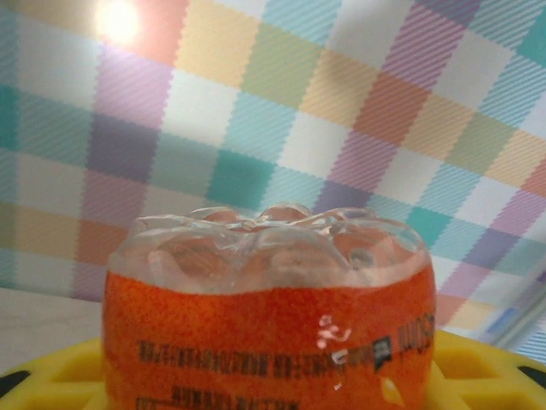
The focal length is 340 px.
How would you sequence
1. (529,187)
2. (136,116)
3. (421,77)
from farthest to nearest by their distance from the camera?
(529,187) → (421,77) → (136,116)

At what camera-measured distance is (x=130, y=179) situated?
49.5 cm

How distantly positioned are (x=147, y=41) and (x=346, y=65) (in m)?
0.257

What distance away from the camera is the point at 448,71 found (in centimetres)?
48.1

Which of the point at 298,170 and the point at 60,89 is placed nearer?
the point at 60,89

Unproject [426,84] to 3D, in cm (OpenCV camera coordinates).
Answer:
(22.2, -17.3, 48.7)

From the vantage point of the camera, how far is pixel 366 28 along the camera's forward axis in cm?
43.7

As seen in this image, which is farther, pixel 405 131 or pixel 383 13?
pixel 405 131

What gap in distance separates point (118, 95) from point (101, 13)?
93 millimetres

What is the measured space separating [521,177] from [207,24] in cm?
57.6

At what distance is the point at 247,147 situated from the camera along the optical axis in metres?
0.496

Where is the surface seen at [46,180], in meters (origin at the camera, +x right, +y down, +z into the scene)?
(-0.326, -0.035, 0.478)

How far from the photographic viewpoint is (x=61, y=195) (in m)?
0.492

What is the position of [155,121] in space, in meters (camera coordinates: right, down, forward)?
(-0.161, -0.113, 0.458)

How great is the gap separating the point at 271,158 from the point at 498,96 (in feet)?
1.167

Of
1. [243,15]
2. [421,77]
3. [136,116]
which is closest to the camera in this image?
[243,15]

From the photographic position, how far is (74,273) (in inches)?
22.28

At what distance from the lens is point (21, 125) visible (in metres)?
0.436

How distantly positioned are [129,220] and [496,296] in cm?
78.7

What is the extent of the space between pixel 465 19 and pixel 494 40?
0.058 m

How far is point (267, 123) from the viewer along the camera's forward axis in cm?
48.2

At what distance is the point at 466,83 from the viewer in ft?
1.622

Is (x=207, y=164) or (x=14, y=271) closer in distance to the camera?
(x=207, y=164)
